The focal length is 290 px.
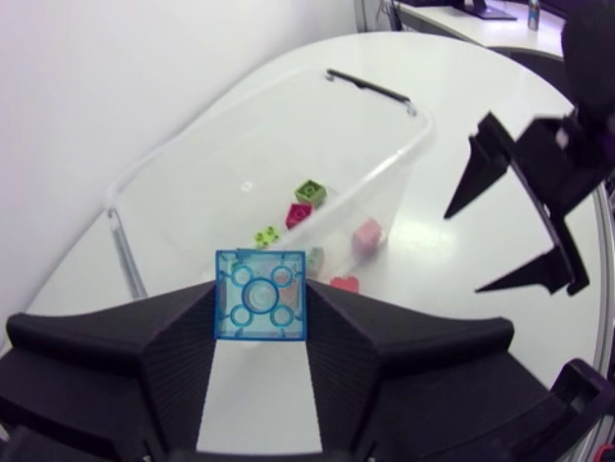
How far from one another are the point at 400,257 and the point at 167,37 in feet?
2.008

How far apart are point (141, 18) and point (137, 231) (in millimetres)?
458

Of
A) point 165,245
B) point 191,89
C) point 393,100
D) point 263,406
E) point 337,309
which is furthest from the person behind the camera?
point 191,89

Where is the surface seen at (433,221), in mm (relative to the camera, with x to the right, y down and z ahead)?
(174, -10, 373)

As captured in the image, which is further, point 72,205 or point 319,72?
point 72,205

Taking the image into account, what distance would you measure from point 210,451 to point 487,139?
406 mm

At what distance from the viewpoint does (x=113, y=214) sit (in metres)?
0.238

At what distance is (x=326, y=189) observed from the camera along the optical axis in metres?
0.424

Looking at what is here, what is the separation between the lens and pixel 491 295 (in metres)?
0.301

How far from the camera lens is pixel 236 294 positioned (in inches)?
3.92

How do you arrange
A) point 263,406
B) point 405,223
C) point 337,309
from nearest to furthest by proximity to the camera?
point 337,309, point 263,406, point 405,223

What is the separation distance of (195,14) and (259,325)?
0.698 metres

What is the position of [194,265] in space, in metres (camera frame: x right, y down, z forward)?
(-0.149, 0.047, 0.364)

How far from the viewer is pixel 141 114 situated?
497 millimetres

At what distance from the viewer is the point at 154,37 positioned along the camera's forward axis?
1.442 feet

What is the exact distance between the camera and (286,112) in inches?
13.84

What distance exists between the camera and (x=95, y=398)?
31 mm

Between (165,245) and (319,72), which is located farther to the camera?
(165,245)

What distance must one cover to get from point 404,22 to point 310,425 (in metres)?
1.571

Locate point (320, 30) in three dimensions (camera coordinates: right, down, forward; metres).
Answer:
(0.085, -0.791, 0.962)

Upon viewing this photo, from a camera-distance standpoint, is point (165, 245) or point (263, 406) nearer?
point (263, 406)

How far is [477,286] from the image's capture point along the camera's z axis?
0.312m

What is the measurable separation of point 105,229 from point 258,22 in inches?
27.24
